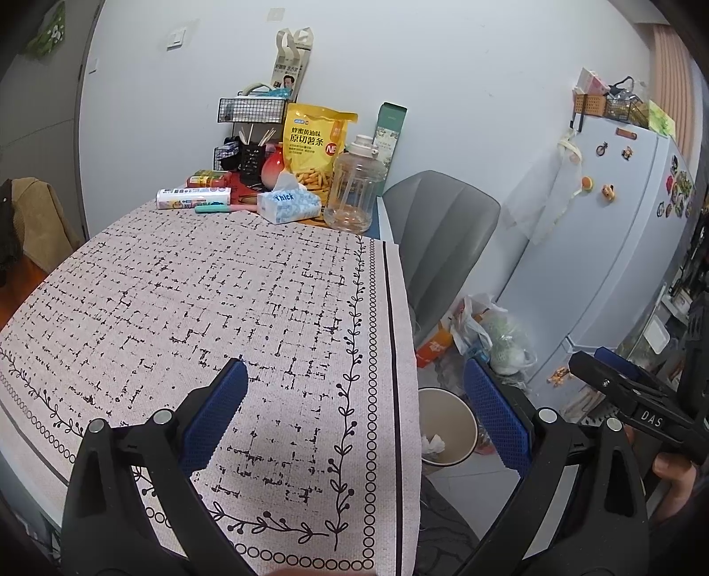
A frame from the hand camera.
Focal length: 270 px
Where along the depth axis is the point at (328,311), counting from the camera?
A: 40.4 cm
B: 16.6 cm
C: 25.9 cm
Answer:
A: 40.4 cm
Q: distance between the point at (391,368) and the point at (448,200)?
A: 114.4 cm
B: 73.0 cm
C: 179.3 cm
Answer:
B: 73.0 cm
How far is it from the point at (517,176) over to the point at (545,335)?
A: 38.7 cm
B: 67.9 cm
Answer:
B: 67.9 cm
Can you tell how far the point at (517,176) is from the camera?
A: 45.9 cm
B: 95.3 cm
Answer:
B: 95.3 cm
